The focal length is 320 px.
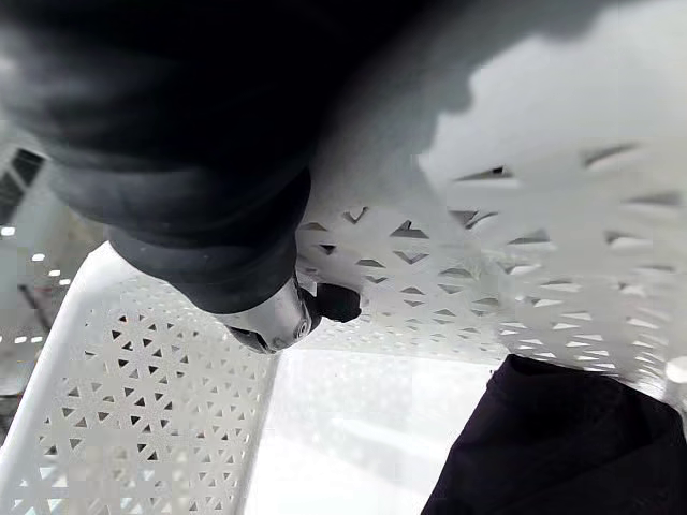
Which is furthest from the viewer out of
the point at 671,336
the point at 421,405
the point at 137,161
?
the point at 421,405

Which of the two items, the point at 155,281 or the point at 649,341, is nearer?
the point at 649,341

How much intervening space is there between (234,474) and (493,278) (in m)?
0.251

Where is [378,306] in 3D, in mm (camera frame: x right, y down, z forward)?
(17, 14, 124)

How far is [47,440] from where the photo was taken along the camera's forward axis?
16.2cm

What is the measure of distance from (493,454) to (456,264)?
89 millimetres

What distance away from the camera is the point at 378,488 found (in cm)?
22.8

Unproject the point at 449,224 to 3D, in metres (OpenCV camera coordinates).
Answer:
(0.024, -0.009, 0.067)

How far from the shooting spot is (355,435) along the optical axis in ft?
0.802

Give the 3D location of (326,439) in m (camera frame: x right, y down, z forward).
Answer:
(-0.006, 0.130, 0.248)

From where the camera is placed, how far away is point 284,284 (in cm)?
7.8

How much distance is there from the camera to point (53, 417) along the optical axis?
165mm

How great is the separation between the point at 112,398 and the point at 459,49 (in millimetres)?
224

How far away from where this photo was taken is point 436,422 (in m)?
0.222

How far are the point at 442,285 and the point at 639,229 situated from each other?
0.045 m

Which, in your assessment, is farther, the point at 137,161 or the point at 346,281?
the point at 346,281

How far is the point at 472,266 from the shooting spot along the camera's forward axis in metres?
0.079

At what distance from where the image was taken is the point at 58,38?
0.033 meters

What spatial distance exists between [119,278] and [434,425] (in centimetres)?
21.4

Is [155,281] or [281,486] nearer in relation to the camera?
[155,281]

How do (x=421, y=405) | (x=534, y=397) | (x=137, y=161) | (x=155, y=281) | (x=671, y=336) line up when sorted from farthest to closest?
(x=421, y=405) → (x=155, y=281) → (x=534, y=397) → (x=671, y=336) → (x=137, y=161)

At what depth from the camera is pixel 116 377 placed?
0.608 ft
